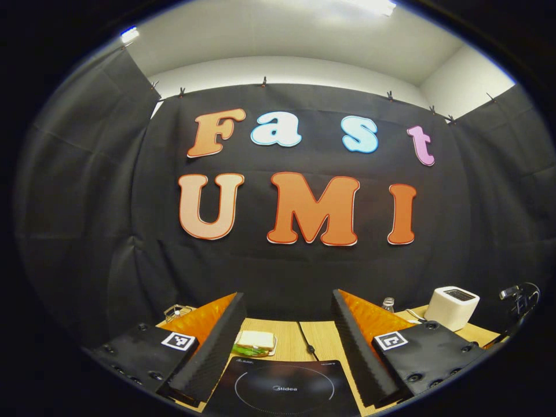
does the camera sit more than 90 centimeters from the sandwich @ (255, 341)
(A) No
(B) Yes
(A)

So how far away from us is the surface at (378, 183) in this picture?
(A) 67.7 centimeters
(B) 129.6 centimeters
(A)

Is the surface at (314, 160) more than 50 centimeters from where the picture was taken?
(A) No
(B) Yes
(B)

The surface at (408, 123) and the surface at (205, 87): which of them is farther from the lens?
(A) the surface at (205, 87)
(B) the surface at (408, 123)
(A)

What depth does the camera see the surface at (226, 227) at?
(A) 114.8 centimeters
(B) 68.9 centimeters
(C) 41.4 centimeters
(B)

